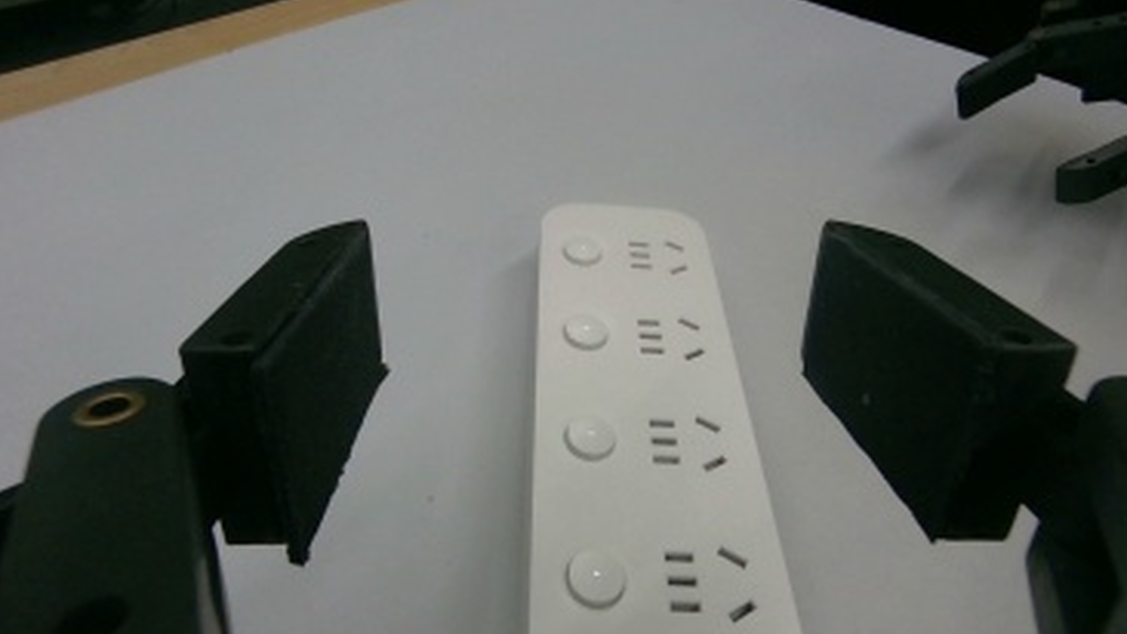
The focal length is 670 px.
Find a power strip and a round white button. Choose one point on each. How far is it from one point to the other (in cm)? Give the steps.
Power strip: at (660, 573), depth ≈ 17.3 cm
Round white button: at (595, 570), depth ≈ 17.0 cm
Difference across the image ≈ 1.7 cm
Depth difference = 17.3 - 17.0 = 0.3 cm
Total distance = sqrt(difference across the image^2 + depth difference^2) = sqrt(1.7^2 + 0.3^2) = 1.7 cm
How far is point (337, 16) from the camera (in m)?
0.529
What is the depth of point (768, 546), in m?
0.180
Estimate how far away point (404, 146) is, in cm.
37.2
